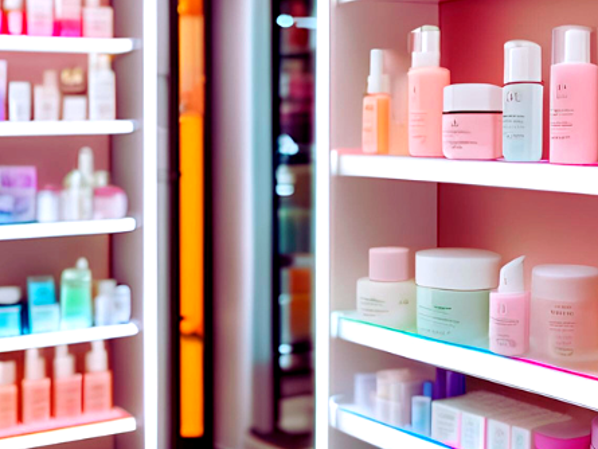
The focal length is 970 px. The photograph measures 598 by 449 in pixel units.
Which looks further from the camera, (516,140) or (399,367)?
(399,367)

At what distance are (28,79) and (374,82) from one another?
119 cm

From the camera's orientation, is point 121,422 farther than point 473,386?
Yes

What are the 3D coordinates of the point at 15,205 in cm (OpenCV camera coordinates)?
(-68, -5, 236)

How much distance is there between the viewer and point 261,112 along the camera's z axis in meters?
2.71

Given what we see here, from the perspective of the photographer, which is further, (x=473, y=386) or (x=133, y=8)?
(x=133, y=8)

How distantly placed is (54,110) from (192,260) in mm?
558

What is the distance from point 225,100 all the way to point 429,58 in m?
1.32

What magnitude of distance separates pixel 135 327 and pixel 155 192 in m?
0.35

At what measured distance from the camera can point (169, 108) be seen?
2.54 metres

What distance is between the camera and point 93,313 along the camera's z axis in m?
2.52

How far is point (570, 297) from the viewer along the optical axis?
137cm

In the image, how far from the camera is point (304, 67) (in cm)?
270

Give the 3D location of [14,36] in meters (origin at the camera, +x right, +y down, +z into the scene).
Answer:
(-0.67, -0.44, 2.31)

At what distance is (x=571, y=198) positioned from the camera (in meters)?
1.63

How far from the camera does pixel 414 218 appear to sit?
1.86 meters

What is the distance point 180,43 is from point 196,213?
1.49ft

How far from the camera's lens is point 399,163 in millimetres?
1574

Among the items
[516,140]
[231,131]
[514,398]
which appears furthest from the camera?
[231,131]

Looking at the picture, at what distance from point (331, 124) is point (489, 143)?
1.21 ft

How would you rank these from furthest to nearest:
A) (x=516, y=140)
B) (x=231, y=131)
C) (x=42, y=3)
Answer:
(x=231, y=131), (x=42, y=3), (x=516, y=140)

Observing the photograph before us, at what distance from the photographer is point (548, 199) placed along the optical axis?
65.7 inches

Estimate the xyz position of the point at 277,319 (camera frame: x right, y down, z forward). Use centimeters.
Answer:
(-6, 27, 274)
